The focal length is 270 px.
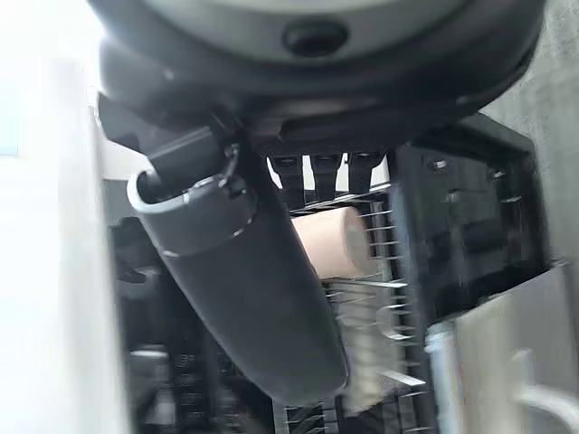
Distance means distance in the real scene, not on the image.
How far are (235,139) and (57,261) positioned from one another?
0.304 metres

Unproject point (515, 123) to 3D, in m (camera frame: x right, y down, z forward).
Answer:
(0.484, -0.220, 0.577)

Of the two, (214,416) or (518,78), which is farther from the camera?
(214,416)

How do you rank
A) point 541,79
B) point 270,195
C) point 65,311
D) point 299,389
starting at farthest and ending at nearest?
point 541,79, point 65,311, point 299,389, point 270,195

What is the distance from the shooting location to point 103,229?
0.976 ft

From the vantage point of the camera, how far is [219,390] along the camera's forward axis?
0.367m

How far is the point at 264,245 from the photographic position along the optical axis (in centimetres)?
6.2

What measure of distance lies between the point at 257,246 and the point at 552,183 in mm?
712

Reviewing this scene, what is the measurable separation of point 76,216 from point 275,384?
29.3 centimetres

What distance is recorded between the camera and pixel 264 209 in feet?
0.198

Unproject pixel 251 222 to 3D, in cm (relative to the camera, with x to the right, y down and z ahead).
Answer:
(-0.8, -0.1, 5.9)

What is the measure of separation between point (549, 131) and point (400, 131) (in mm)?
697

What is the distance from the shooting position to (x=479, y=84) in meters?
0.049

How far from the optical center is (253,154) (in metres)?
0.060

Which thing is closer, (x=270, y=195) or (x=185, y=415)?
(x=270, y=195)

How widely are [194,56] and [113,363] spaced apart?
341mm

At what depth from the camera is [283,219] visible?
65 millimetres

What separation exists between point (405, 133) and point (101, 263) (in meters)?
0.325

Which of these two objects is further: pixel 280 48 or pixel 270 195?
pixel 270 195

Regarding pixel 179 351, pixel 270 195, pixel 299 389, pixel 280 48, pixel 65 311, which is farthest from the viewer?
pixel 179 351

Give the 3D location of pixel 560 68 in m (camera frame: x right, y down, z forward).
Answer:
(0.521, -0.303, 0.505)

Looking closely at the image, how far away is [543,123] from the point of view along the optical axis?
53.6 centimetres

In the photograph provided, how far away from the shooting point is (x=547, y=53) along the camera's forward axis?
20.45 inches
